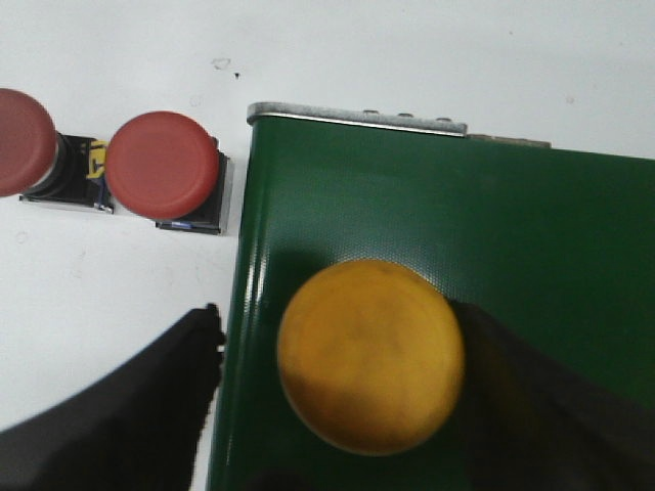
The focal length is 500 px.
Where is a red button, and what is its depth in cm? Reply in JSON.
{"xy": [162, 158], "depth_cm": 17.3}
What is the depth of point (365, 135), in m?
0.183
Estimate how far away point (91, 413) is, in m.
0.073
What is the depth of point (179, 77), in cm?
25.4
